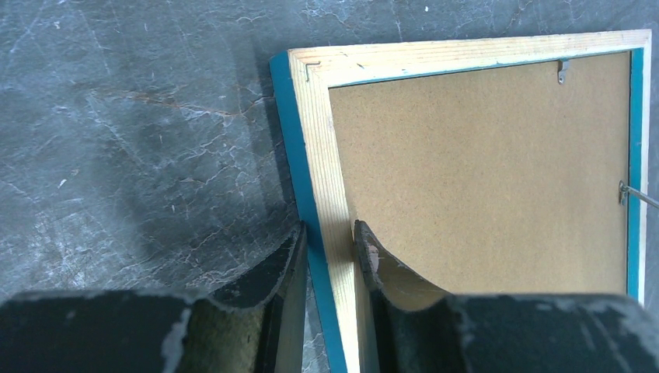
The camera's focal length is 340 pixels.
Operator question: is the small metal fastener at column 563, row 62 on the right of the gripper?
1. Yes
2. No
1
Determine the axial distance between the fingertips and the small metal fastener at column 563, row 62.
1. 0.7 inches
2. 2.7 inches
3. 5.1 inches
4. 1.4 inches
3
